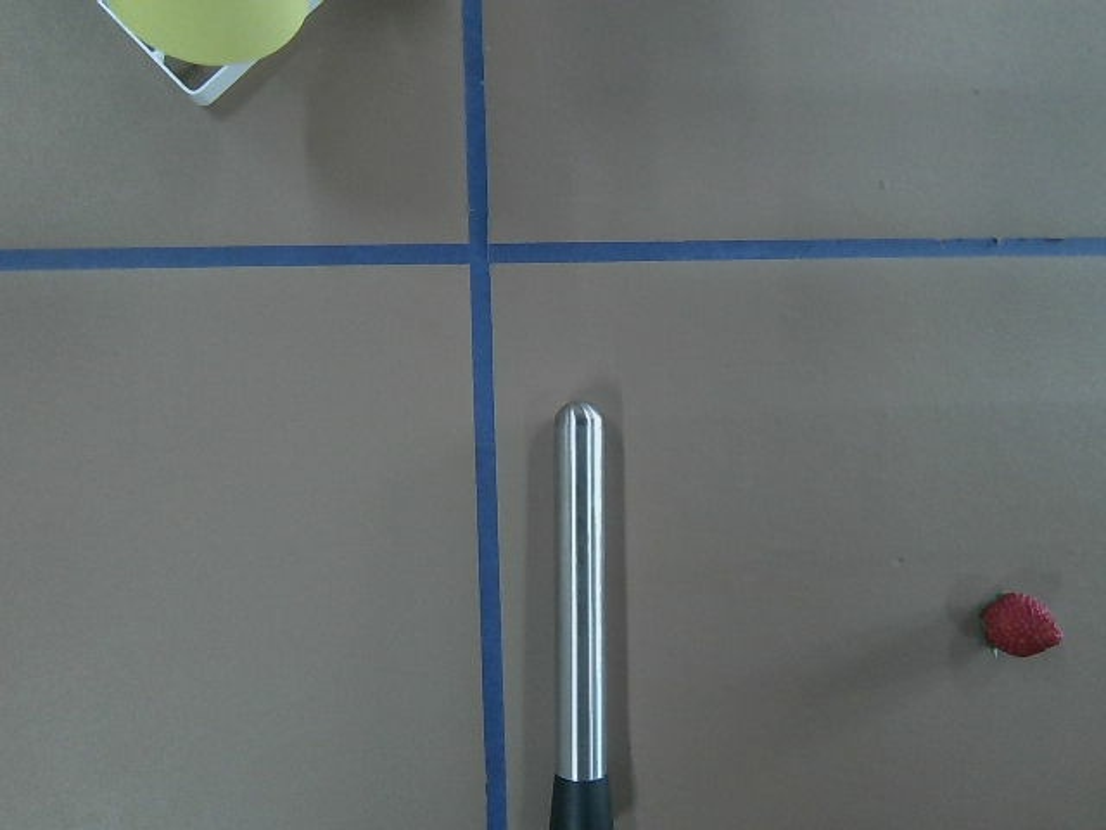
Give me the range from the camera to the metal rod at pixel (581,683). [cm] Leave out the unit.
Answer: 37
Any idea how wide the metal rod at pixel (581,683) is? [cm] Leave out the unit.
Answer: 2
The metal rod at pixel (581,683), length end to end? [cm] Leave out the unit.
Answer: 17
